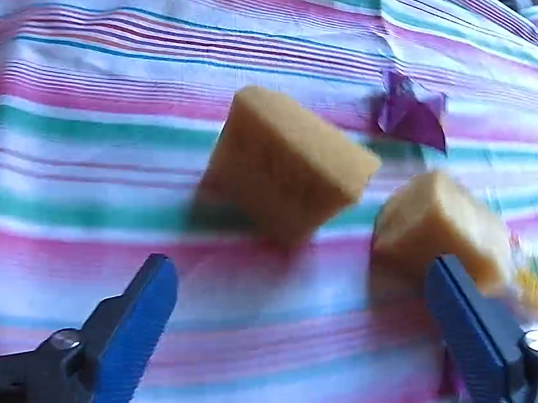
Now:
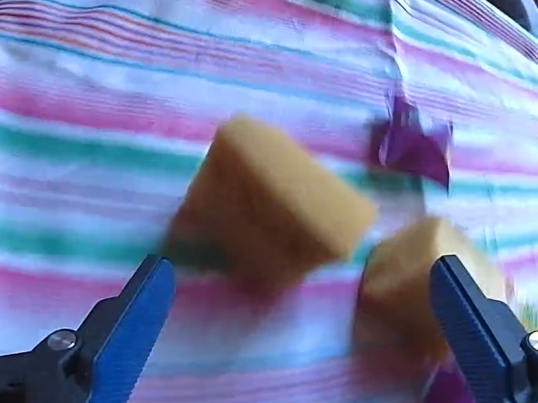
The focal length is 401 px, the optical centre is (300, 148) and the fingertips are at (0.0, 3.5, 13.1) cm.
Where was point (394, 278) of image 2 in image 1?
[401, 232]
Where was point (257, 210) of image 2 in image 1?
[275, 173]
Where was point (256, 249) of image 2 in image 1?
[276, 210]
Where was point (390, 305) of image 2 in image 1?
[401, 258]
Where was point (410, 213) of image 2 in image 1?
[412, 177]
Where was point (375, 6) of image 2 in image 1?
out of view
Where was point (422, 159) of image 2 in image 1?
[418, 127]
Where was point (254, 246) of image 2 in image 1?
[272, 202]
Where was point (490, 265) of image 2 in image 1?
[494, 223]
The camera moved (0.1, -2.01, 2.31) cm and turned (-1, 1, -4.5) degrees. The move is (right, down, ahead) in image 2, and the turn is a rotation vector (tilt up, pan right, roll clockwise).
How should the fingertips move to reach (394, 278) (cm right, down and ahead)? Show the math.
Same point in image 1: (401, 232)
Lens distortion: too large to triangulate
Depth ≈ 18.6 cm
Right of the camera ≈ 4.6 cm
Down from the camera ≈ 6.4 cm
From the fingertips = (right, down, depth) − fingertips = (4.6, 6.4, 18.6) − (0.0, 3.5, 13.1) = (4.6, 2.9, 5.5) cm
If I closed now, would that point be between the fingertips? no
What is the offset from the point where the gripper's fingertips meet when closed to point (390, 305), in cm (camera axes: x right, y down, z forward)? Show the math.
Same point in image 1: (401, 258)
Lens distortion: too large to triangulate
Depth ≈ 19.5 cm
Right of the camera ≈ 4.7 cm
Down from the camera ≈ 8.2 cm
From the fingertips = (right, down, depth) − fingertips = (4.7, 8.2, 19.5) − (0.0, 3.5, 13.1) = (4.7, 4.7, 6.4) cm
If I closed now, would that point be between the fingertips? no
